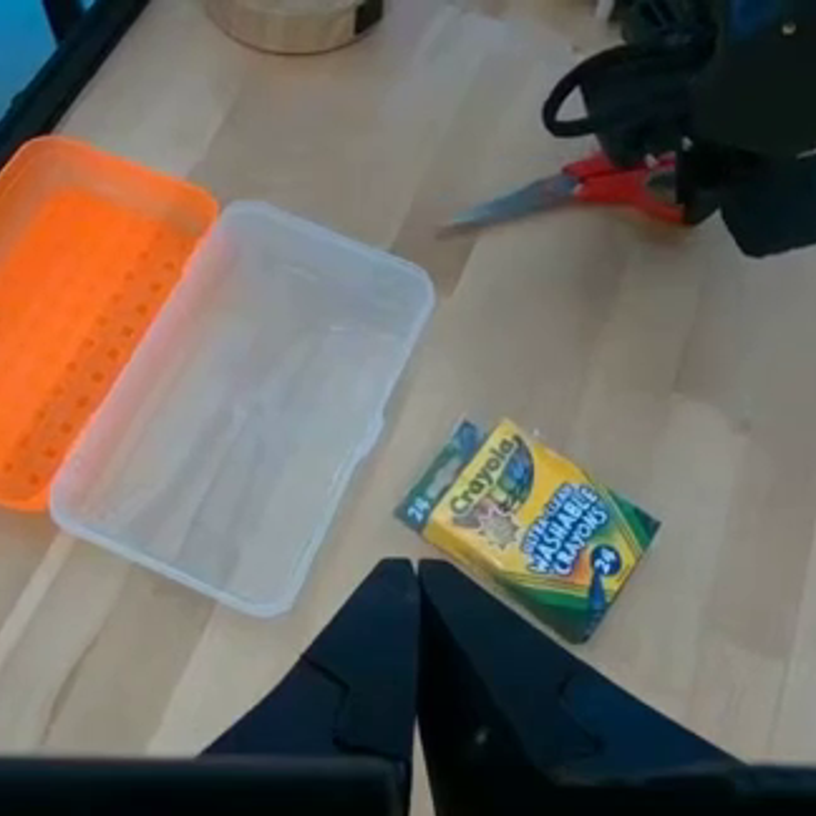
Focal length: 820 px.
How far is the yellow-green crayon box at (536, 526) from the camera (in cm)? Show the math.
True size ≈ 11.8 cm
Edges: (438, 456), (621, 586)
Size in pixels = sqrt((621 - 438)^2 + (586 - 456)^2) = 224 px
Distance = focal length * true size / size in pixels = 820 * 11.8 / 224 = 43.2 cm
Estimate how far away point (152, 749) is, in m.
0.392
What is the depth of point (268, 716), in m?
0.064
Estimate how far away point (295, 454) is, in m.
0.451
